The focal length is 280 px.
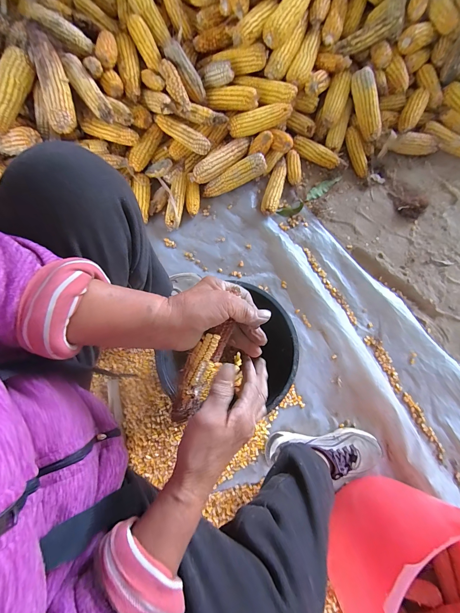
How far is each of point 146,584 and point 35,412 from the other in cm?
16.7

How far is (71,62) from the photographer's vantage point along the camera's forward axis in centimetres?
51.7

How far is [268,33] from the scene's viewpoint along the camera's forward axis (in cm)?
54.9

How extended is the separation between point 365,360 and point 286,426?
227 mm

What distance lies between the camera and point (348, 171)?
0.673 m

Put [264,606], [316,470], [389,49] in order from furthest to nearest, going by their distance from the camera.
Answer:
[389,49]
[316,470]
[264,606]

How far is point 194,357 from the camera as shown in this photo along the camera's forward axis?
0.307 metres

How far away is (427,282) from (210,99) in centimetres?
64.2

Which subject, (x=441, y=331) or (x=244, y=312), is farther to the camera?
(x=441, y=331)

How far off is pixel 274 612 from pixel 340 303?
21.28 inches

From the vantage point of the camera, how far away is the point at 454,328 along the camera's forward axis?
628 millimetres

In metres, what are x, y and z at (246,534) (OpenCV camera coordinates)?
(0.019, 0.268, 0.330)

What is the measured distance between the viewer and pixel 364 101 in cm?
61.1

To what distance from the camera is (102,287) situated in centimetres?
25.7

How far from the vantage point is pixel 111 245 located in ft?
0.948

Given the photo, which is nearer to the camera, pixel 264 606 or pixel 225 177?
pixel 264 606

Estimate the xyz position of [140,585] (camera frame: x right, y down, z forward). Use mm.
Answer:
(-71, 221, 222)

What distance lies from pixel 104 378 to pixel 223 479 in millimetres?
339

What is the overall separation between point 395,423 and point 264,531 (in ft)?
1.357

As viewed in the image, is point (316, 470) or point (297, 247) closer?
point (316, 470)

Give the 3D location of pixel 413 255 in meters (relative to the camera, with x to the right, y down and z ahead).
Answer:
(0.431, -0.119, 0.658)

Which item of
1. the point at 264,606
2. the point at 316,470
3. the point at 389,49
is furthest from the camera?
the point at 389,49

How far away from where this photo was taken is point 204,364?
0.307 meters
